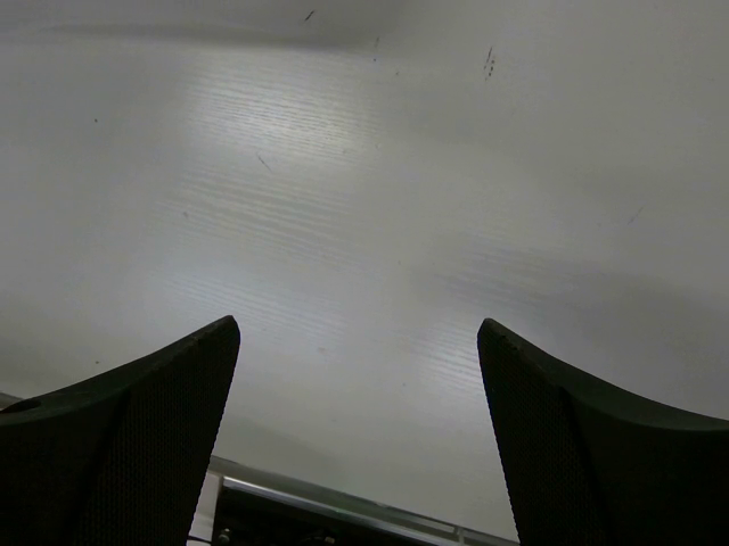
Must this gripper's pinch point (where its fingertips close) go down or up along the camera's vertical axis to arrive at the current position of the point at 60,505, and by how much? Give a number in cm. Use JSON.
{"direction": "down", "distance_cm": 1.7}

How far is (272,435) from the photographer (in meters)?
0.36

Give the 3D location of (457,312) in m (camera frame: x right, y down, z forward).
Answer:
(0.058, 0.030, 0.312)

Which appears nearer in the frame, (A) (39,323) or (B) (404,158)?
(B) (404,158)

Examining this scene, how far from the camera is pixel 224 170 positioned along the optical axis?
31.3 cm

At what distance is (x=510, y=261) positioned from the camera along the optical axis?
299 millimetres

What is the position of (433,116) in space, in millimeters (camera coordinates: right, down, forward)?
(37, -98, 285)

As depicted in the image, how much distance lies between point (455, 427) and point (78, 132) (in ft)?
1.16

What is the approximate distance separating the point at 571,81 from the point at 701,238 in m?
0.13

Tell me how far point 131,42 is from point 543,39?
10.64 inches

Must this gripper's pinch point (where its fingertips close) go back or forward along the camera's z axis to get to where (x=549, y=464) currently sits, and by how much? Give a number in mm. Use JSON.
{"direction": "back", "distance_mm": 60}

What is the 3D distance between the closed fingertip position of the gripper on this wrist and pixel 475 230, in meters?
0.17

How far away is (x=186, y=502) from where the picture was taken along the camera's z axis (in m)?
0.11

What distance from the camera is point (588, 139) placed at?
0.27 m

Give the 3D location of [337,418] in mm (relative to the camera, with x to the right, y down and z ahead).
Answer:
(-29, 115, 346)

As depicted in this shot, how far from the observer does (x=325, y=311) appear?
1.072 feet

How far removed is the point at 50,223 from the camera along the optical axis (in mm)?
344

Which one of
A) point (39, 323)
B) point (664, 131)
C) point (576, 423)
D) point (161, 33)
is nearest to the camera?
point (576, 423)

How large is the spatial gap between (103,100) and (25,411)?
311 millimetres

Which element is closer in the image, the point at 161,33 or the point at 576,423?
the point at 576,423

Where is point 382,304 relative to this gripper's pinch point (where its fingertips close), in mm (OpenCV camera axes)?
(11, 5, 170)

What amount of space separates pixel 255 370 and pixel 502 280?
0.20 meters

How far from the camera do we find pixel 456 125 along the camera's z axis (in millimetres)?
284

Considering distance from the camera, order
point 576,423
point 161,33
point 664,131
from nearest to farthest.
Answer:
point 576,423, point 664,131, point 161,33

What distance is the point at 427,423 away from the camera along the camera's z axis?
0.34 meters

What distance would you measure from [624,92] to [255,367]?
0.31m
